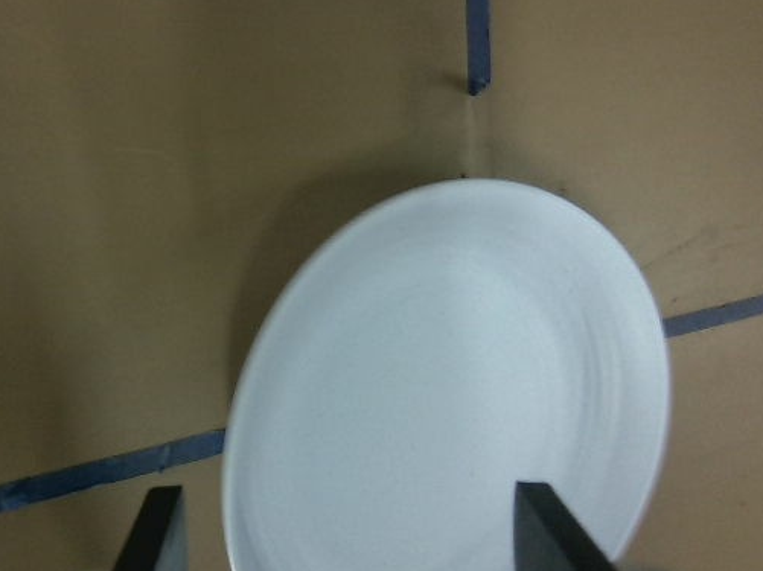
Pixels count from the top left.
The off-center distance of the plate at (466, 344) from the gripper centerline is 58mm right.
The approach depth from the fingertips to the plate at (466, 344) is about 126mm.
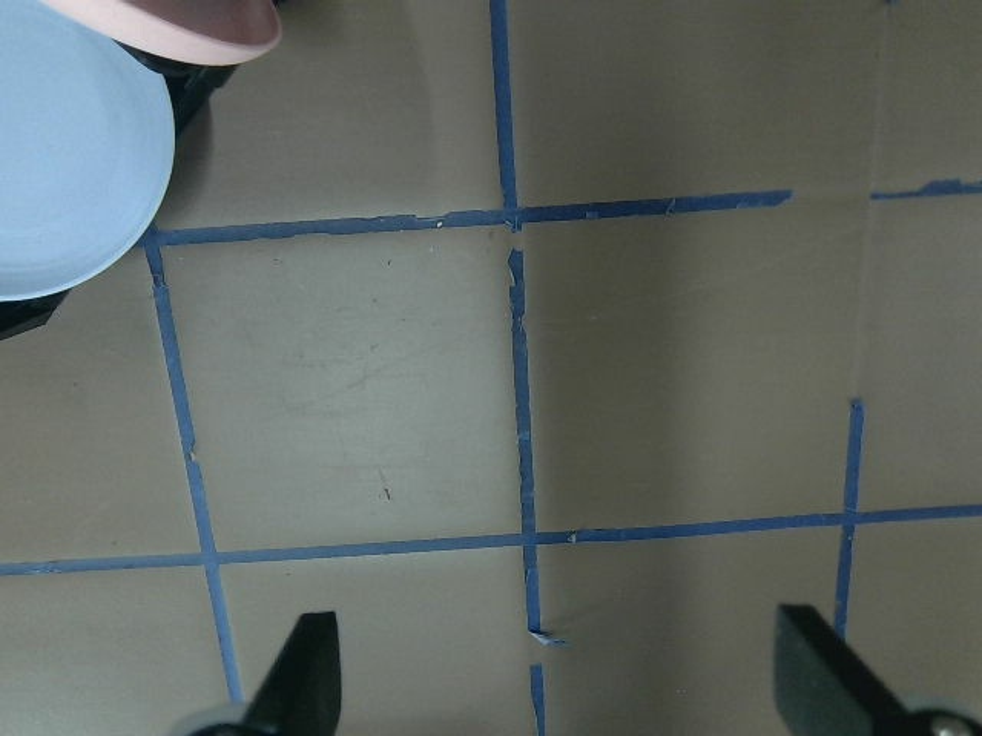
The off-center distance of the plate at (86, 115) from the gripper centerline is 268mm left.
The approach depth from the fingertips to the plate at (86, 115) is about 301mm.
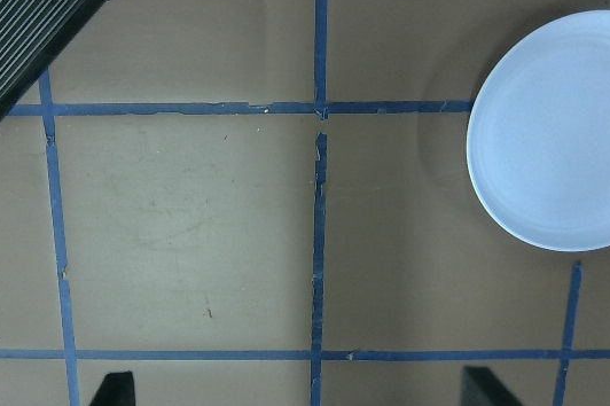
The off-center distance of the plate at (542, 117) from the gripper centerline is 236mm right.
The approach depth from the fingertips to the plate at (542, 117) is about 311mm.
